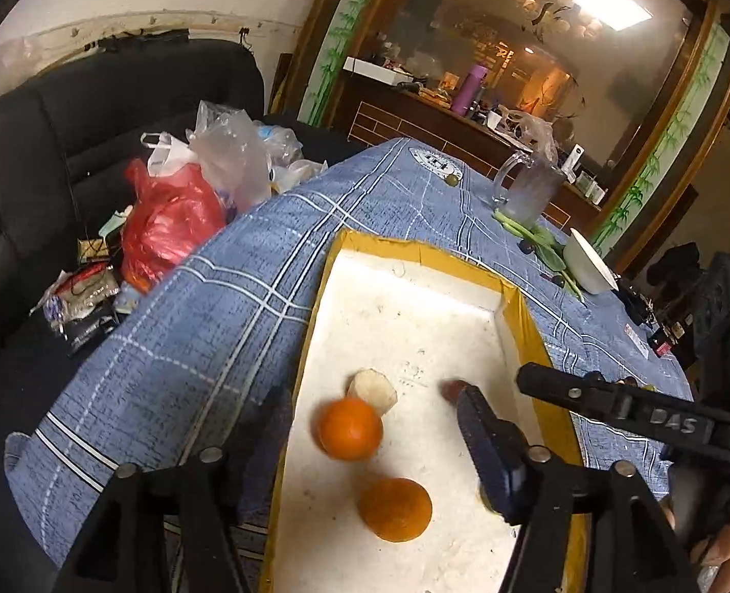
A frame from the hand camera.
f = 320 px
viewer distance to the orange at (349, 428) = 145 mm
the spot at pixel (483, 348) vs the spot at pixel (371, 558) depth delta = 151 mm
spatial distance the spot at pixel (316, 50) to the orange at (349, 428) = 1570 mm
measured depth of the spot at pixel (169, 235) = 470 mm
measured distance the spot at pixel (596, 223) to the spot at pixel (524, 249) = 928 mm
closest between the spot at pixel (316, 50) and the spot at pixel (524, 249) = the spot at pixel (524, 249)
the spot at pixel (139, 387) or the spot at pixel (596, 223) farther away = the spot at pixel (596, 223)
